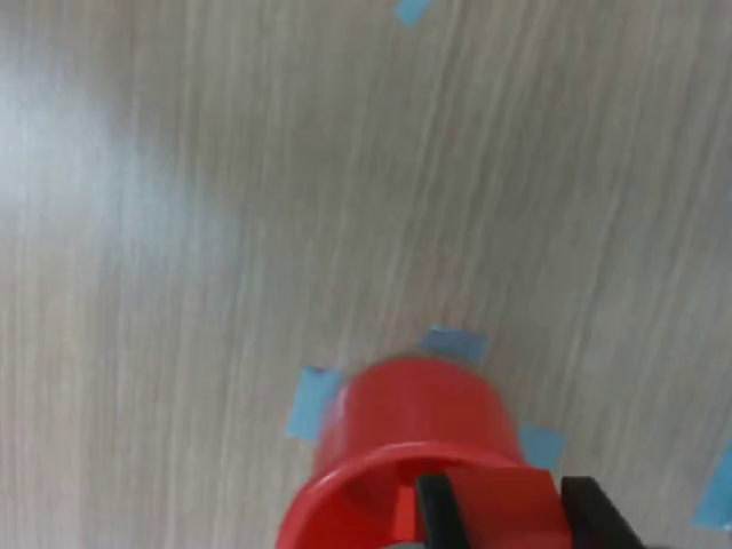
From where the picture was taken, the point at (596, 350) is about 27.3 cm away.
The distance separating the point at (101, 108) and the point at (45, 340) is roughly 9.5 cm.
In the real scene, the point at (596, 350) and the point at (305, 216) are separated by 12.4 cm, point to point.
The range from the camera to the point at (101, 108) is 24.6 cm.
The range from the camera to the point at (305, 216) is 25.8 cm.
The image puts the point at (426, 190) at a depth of 25.3 cm.
In this photo, of the point at (323, 69) and the point at (45, 340), the one closer to the camera is the point at (323, 69).
The distance from the camera to the point at (483, 230) comes out to 25.8 cm.
